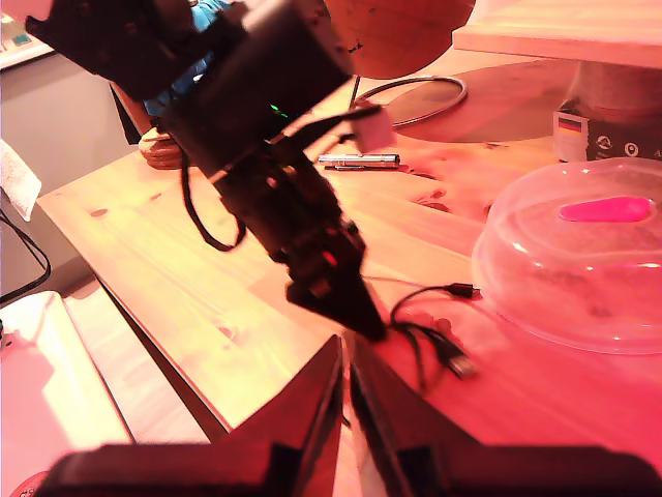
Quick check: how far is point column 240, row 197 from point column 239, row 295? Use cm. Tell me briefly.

Straight line: 18.2cm.

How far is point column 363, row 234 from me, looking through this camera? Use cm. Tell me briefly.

48.7cm.

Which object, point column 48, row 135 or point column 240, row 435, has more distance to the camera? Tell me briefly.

Point column 48, row 135 is further away.

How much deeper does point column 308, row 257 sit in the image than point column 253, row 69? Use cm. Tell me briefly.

It's 4.4cm farther away.

